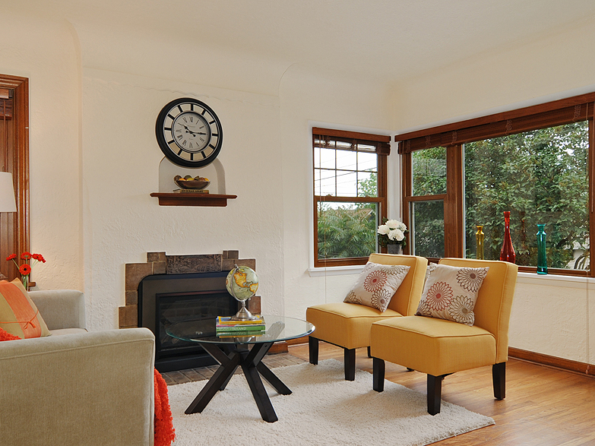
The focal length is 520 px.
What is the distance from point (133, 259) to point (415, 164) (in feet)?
10.1

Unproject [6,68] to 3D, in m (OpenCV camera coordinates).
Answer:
(-2.06, -1.10, 3.60)

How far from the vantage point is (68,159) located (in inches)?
149

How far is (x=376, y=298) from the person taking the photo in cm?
381

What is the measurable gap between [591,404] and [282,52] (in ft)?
11.0

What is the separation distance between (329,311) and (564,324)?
5.94ft

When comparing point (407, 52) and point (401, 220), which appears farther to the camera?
point (401, 220)

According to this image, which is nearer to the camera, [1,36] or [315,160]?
[1,36]

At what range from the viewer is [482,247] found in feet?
15.6

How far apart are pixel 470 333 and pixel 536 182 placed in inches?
75.1

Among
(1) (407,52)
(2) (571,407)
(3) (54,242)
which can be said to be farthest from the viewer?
(1) (407,52)

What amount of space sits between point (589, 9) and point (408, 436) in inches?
119

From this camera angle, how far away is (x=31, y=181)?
3.64 meters

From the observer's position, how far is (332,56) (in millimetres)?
4500

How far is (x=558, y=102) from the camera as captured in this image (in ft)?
13.6

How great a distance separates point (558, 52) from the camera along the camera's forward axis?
4.06 metres

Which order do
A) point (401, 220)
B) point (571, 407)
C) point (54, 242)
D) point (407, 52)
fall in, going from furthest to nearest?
point (401, 220) → point (407, 52) → point (54, 242) → point (571, 407)

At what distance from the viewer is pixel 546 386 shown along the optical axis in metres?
3.56

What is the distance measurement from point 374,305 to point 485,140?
79.4 inches

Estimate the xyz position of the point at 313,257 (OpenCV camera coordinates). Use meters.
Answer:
(0.15, 0.33, 5.04)

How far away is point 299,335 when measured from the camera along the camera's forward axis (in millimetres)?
2843

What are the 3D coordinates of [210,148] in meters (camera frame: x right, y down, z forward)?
(-0.72, -0.61, 4.22)
